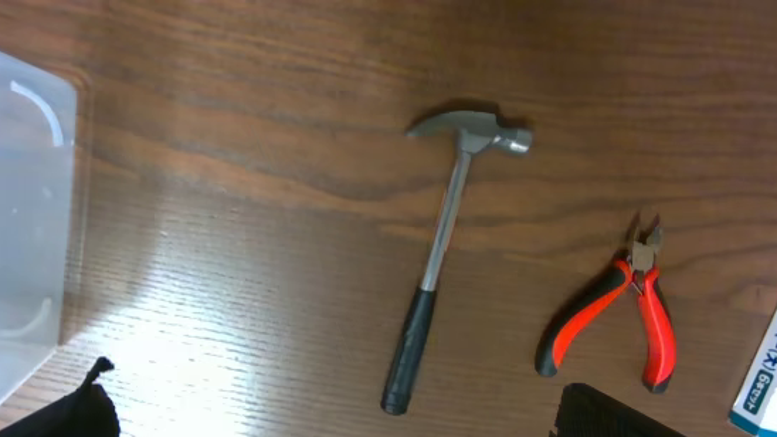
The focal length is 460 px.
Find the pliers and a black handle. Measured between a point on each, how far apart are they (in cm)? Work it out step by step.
Pliers: pixel (634, 270), depth: about 26.8 cm
Black handle: pixel (410, 349), depth: about 27.1 cm
Offset in the image plane: about 14.0 cm
Depth offset = 27.1 - 26.8 = 0.3 cm
Total distance = sqrt(offset in the image plane^2 + depth offset^2) = sqrt(14.0^2 + 0.3^2) = 14.0 cm
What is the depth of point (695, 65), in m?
0.252
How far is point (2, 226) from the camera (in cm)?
18.8
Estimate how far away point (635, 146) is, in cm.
26.0
